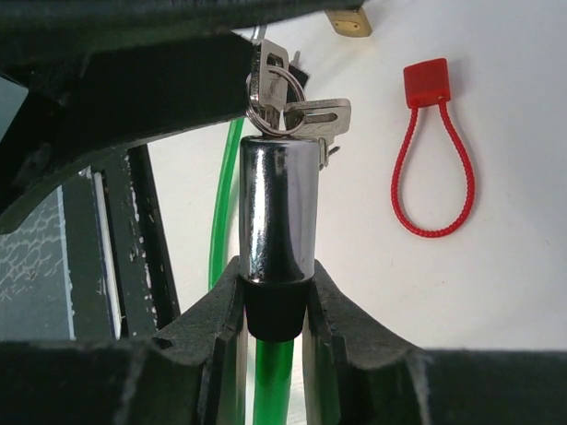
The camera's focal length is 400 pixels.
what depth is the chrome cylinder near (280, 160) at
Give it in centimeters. It's roughly 9.8 centimeters from the lens.
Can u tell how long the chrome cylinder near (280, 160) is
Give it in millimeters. Maybe 39 millimeters.
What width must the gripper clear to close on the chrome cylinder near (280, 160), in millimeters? Close to 20 millimeters.
